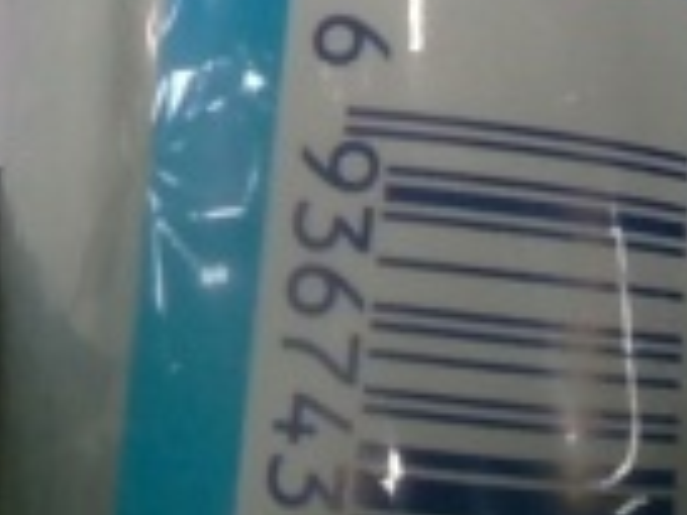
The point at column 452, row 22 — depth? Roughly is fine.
6 centimetres.

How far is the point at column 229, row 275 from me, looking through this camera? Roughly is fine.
6 centimetres.

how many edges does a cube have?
12 edges

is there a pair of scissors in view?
no, there isn't

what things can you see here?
shiny plastic packaging, a barcode, printed digits, a teal stripe

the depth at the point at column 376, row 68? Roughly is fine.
6 centimetres.

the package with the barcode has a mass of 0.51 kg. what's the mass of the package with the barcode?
the package has a mass of 0.51 kg.

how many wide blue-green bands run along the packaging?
one

